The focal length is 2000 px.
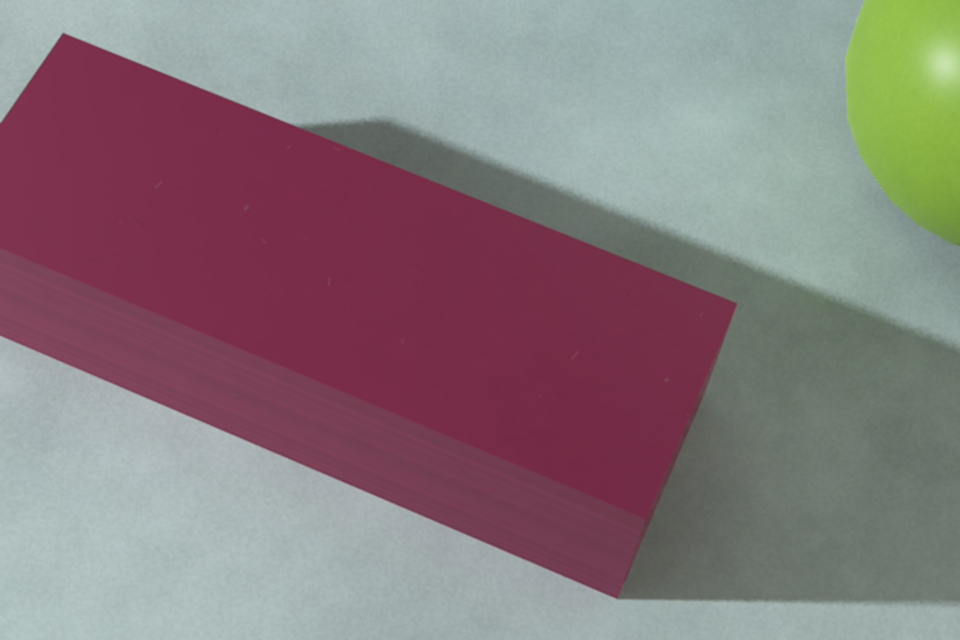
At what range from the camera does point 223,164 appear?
1.207ft

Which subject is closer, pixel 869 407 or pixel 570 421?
pixel 570 421

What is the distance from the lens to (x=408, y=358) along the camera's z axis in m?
0.351

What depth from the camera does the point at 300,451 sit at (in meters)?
0.374

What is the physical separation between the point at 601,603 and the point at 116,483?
0.306 ft

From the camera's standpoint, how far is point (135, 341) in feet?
1.196

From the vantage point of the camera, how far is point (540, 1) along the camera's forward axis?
1.439ft

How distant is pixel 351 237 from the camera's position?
36.2 centimetres

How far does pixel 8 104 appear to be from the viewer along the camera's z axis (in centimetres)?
41.5

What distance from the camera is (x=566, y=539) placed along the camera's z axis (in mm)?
358

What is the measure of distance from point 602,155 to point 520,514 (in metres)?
0.095

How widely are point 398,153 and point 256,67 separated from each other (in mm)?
37

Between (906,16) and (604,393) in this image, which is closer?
(604,393)

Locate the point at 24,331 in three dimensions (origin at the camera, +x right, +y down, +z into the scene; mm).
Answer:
(-87, 2, 382)

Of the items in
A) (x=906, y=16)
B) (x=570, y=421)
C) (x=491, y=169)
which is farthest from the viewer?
(x=491, y=169)

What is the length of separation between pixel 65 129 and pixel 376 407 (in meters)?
0.081

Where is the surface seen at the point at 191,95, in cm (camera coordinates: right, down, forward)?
(-5.4, -4.2, 37.5)

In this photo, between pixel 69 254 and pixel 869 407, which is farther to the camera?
pixel 869 407

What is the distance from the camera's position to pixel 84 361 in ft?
1.251

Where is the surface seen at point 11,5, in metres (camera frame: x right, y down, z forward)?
(-0.100, -0.067, 0.428)

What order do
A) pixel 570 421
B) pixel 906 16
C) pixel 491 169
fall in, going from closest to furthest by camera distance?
pixel 570 421 → pixel 906 16 → pixel 491 169

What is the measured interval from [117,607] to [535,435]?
8.4cm

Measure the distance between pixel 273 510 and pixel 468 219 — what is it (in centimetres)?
6.6
